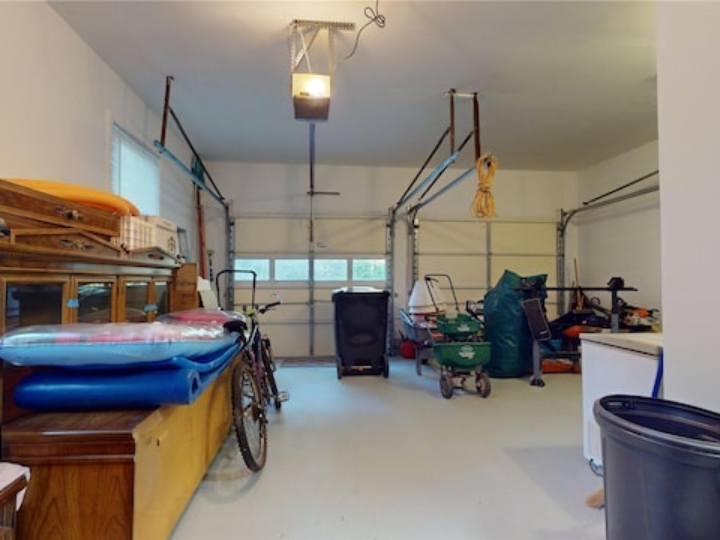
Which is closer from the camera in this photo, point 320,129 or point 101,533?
point 101,533

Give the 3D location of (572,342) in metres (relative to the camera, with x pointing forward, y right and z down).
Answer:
(4.91, 2.78, 0.96)

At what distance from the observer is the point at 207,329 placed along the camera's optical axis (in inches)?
62.8

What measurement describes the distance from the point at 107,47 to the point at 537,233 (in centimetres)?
630

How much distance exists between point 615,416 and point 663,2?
5.18 ft

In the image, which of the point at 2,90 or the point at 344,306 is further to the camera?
the point at 344,306

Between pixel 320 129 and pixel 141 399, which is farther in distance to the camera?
pixel 320 129

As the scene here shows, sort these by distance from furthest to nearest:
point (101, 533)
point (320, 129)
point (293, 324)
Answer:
point (293, 324), point (320, 129), point (101, 533)

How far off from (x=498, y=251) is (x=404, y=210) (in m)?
1.75

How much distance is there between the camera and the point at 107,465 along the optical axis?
1141mm

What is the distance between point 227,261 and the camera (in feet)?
18.4

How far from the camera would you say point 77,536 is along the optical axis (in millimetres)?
1127

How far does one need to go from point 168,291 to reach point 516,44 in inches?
128

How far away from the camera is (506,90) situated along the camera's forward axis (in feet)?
11.6

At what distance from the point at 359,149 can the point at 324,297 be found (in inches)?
92.6

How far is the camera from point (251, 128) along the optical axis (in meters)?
4.25

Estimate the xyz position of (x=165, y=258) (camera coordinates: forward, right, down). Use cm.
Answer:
(247, -137, -8)

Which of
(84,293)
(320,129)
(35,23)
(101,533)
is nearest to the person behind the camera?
(101,533)

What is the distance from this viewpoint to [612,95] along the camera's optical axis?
12.2 feet

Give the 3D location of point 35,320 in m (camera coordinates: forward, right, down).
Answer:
(1.36, -1.29, 0.20)

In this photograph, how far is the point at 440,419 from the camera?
3.10 m

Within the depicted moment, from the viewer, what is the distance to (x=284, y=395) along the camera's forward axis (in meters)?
3.31

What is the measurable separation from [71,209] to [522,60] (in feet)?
11.0
